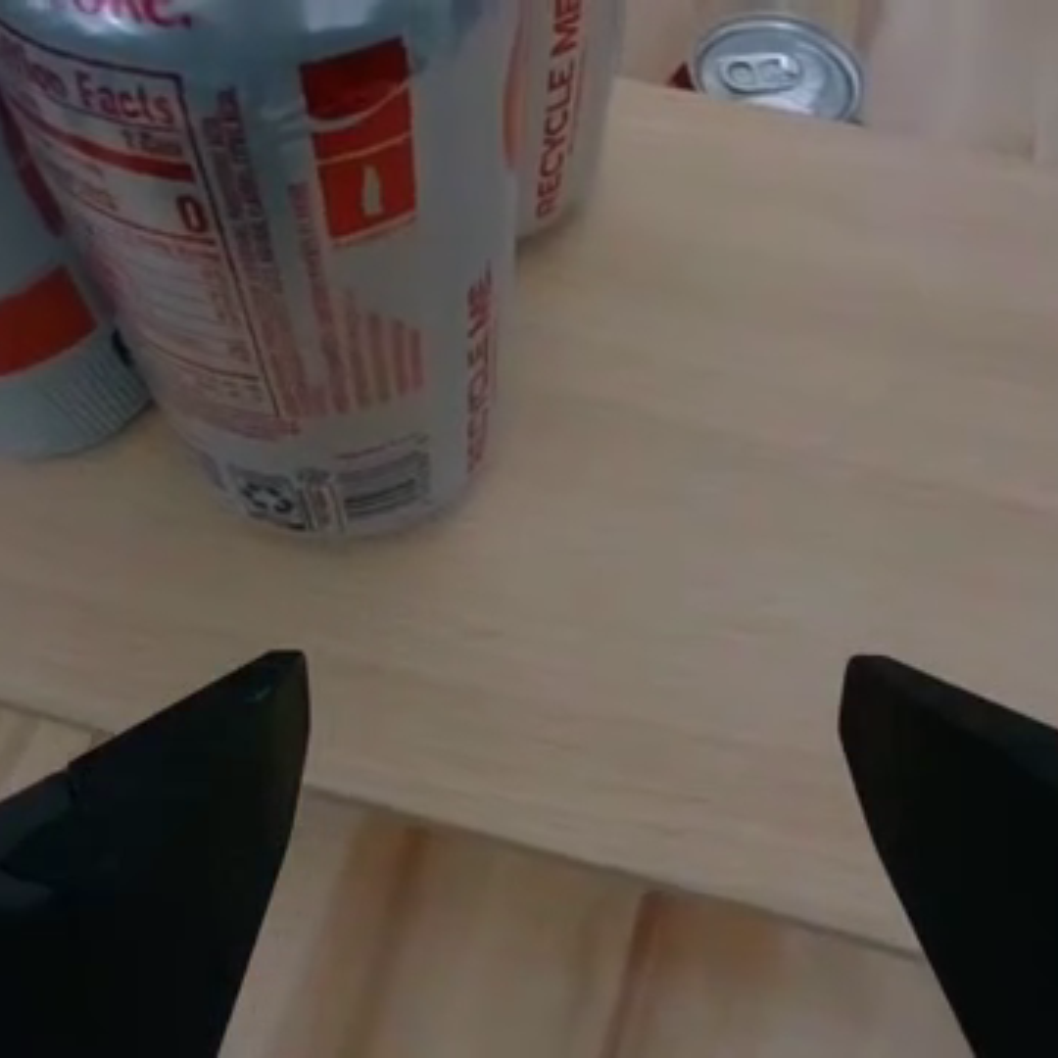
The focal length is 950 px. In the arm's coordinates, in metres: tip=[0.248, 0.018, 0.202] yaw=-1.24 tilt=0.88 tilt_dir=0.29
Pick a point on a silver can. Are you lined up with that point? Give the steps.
Silver can: pixel (774, 63)
Spot straight below the gripper: (540, 836)
Gap right in the image ≈ 0.078 m
Gap up in the image ≈ 0.236 m
Image right, in the arm's axes = (cos(yaw), sin(yaw)) = (cos(-1.24), sin(-1.24)) = (0.325, -0.946)
Image up, in the arm's axes = (-sin(yaw), cos(yaw)) = (0.946, 0.325)
Move = gap right · image right + gap up · image up = 0.078 · (0.325, -0.946) + 0.236 · (0.946, 0.325) = (0.249, 0.003) m
Goal = tip + move = (0.248, 0.018) + (0.249, 0.003) = (0.497, 0.021) m
Distance to move = √(0.249² + 0.003²) = 0.249 m
Lined up (within 0.02 m)? 0.249 ≥ 0.02, so no
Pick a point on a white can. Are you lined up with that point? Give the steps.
White can: pixel (553, 177)
Spot straight below the gripper: (540, 836)
Gap right in the image ≈ 0.003 m
Gap up in the image ≈ 0.130 m
Image right, in the arm's axes = (cos(yaw), sin(yaw)) = (cos(-1.24), sin(-1.24)) = (0.325, -0.946)
Image up, in the arm's axes = (-sin(yaw), cos(yaw)) = (0.946, 0.325)
Move = gap right · image right + gap up · image up = 0.003 · (0.325, -0.946) + 0.130 · (0.946, 0.325) = (0.124, 0.039) m
Goal = tip + move = (0.248, 0.018) + (0.124, 0.039) = (0.372, 0.057) m
Distance to move = √(0.124² + 0.039²) = 0.130 m
Lined up (within 0.02 m)? 0.130 ≥ 0.02, so no
